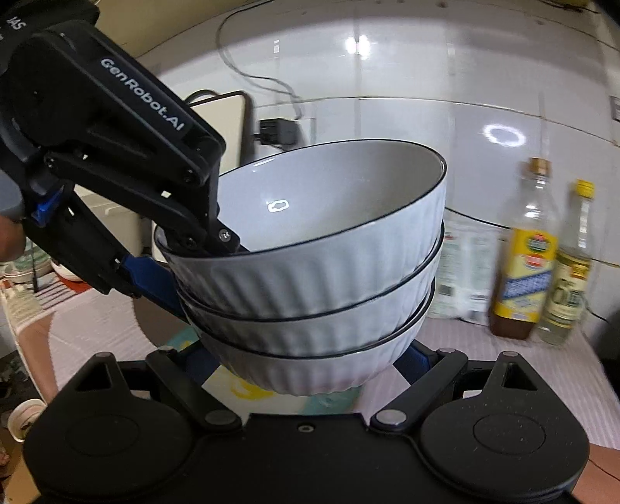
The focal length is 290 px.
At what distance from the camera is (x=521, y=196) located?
0.325 meters

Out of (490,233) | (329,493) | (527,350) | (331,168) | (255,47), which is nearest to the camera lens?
(329,493)

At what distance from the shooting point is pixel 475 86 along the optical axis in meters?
0.315

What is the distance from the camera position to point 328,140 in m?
0.450

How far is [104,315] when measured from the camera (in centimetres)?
39.3

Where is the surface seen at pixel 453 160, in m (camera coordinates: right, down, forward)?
(0.227, -0.165, 0.374)

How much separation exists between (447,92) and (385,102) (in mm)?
103

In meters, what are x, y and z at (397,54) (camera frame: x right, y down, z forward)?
(0.148, -0.343, 0.348)

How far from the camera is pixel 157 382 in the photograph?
0.071 metres

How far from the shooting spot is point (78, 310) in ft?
1.306

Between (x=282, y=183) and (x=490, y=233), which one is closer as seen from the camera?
(x=282, y=183)

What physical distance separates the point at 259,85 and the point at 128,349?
1.642 feet

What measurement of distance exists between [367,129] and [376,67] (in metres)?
0.111

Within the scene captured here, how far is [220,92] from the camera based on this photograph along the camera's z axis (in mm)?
500

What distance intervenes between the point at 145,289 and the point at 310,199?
0.334ft

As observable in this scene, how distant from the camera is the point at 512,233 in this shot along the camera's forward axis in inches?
12.54

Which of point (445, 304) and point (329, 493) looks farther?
point (445, 304)
